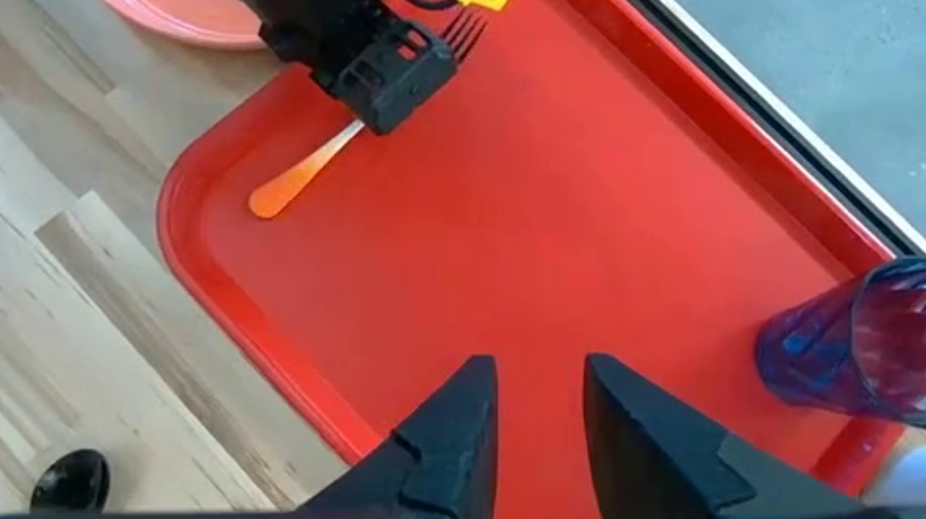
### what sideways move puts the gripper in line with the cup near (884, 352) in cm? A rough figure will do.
right 23

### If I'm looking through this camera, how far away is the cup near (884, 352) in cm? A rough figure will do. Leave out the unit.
38

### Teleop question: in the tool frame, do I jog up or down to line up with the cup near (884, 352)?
down

